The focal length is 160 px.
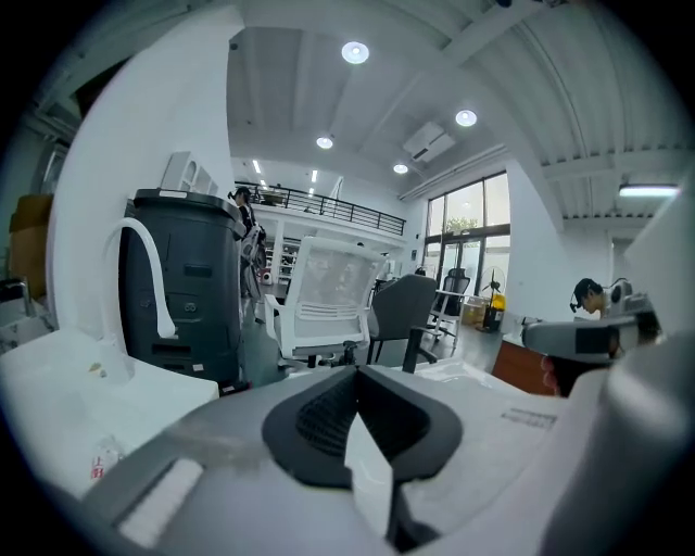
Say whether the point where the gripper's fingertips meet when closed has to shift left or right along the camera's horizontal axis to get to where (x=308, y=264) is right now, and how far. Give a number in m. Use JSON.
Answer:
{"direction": "left", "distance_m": 0.174}

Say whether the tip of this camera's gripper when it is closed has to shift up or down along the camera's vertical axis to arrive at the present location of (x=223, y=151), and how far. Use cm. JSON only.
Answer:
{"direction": "up", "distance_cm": 228.9}

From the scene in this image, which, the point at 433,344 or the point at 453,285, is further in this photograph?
the point at 453,285

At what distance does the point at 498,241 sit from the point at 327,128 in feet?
20.16

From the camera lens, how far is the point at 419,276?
2.793ft

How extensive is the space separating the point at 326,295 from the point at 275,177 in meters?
6.71

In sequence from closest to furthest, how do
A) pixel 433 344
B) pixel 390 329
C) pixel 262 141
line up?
pixel 390 329 < pixel 433 344 < pixel 262 141

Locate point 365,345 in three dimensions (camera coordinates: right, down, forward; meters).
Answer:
(0.085, 0.356, 0.860)

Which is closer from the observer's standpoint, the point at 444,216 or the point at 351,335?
the point at 351,335

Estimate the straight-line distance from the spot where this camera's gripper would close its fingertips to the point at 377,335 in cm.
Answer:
84.1

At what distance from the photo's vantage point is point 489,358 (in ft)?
5.39

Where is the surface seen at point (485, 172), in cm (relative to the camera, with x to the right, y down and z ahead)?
(380.6, -305.6, 328.7)

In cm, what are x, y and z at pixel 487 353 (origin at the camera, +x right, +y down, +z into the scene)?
(194.8, 103.2, 181.5)

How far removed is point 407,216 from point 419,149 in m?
2.70

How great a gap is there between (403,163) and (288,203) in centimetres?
433.2

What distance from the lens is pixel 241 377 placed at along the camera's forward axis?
0.76 m

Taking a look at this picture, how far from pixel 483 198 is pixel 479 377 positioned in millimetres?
5258

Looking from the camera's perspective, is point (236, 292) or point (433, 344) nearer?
point (236, 292)

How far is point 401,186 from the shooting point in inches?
228.68

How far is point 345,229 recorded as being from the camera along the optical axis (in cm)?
569.9

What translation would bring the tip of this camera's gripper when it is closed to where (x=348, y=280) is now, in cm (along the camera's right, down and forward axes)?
(-1.7, -5.4, 66.6)

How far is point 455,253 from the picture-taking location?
4523 millimetres

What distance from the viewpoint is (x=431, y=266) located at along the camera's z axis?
526.8cm

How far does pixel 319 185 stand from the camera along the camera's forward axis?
578.4cm

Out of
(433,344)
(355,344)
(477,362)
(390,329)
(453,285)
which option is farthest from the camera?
(453,285)

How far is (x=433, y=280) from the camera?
0.91m

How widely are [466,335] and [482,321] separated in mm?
1076
